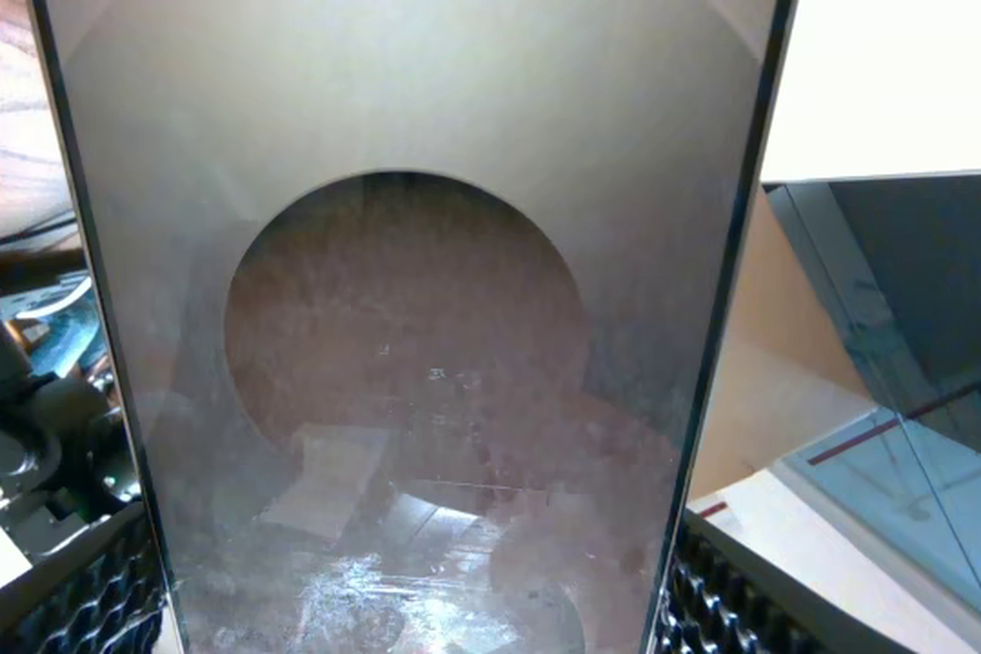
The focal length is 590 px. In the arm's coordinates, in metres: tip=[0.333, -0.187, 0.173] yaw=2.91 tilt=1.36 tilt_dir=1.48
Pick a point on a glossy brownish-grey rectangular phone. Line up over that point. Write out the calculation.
Glossy brownish-grey rectangular phone: at (415, 191)
Spot straight below the gripper: (407, 536)
Error right in the image ≈ 0.031 m
Error up in the image ≈ 0.014 m
Image right, in the arm's axes = (cos(yaw), sin(yaw)) = (cos(2.91), sin(2.91)) = (-0.973, 0.230)
Image up, in the arm's axes = (-sin(yaw), cos(yaw)) = (-0.230, -0.973)
Move = error right × image right + error up × image up = 0.031 × (-0.973, 0.230) + 0.014 × (-0.230, -0.973) = (-0.033, -0.006) m
Goal = tip + move = (0.333, -0.187) + (-0.033, -0.006) = (0.300, -0.193) m
Length of the move = √((-0.033)² + (-0.006)²) = 0.034 m
Lined up already (within 0.02 m)? 0.034 ≥ 0.02, so no
